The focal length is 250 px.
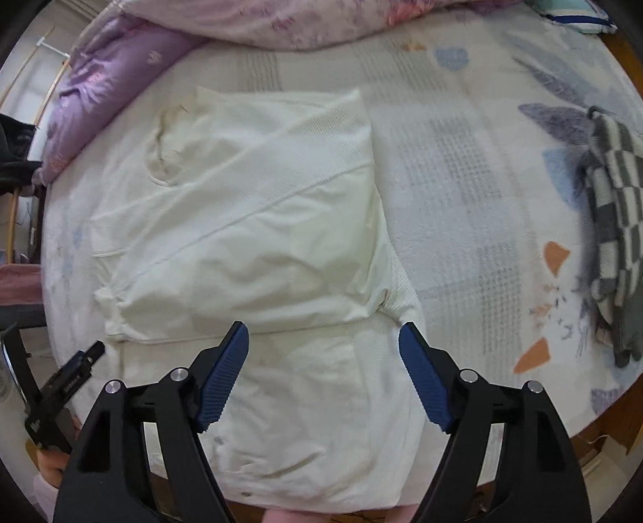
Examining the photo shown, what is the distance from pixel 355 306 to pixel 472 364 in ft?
0.611

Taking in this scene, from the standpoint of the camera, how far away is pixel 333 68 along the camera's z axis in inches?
13.28

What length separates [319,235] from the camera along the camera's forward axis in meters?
0.279

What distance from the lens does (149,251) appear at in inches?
12.52

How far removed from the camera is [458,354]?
0.937 ft

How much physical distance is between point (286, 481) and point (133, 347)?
14.17 inches

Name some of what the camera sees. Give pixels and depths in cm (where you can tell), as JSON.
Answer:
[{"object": "purple pillow", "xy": [103, 90]}, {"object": "grey-and-white checked garment", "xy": [619, 224]}, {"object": "patterned sheet", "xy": [464, 179], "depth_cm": 29.6}, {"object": "sweatshirt", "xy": [249, 224], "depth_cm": 28.4}]

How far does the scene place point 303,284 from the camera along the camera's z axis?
28.5 centimetres

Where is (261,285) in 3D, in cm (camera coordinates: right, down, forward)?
(-6.8, 2.7, 28.2)

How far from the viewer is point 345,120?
0.294 m

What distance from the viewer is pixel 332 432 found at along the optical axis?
0.288 meters

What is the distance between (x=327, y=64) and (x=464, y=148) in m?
0.263

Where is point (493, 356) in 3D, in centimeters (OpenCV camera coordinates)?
(23.7, 13.0, 27.5)

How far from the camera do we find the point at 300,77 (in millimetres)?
339

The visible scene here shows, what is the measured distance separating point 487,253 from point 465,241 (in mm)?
36
